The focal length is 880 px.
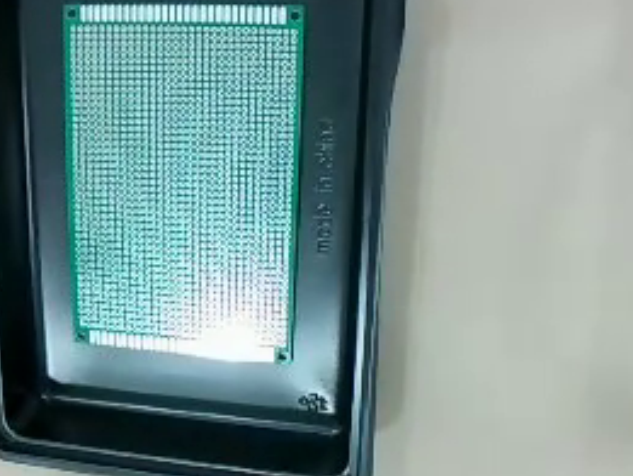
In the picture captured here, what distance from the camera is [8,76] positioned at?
27.2 cm

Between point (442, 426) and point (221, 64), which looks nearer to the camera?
point (221, 64)

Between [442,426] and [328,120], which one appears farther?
[442,426]

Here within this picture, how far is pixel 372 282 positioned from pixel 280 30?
8.4cm

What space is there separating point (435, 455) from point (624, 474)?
7.1cm

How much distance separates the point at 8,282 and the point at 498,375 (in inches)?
6.69

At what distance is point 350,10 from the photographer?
0.857ft

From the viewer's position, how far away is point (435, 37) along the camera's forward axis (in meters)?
0.26

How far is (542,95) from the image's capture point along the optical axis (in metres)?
0.26

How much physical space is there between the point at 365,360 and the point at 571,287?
75mm

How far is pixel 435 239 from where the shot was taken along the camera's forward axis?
0.28 meters

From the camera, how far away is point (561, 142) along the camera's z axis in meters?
0.27

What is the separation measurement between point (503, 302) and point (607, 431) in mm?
62

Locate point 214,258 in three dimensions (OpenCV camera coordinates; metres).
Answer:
(-0.034, 0.007, 0.289)

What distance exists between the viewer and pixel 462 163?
0.27m

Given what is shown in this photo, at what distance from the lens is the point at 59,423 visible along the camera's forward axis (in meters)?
0.30

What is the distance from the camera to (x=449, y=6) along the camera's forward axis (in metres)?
0.26

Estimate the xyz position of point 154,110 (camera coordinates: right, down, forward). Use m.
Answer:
(-0.053, -0.042, 0.278)

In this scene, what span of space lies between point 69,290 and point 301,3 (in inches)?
5.05

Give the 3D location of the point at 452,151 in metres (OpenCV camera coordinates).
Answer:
(0.043, -0.028, 0.272)

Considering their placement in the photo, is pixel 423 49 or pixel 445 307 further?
pixel 445 307
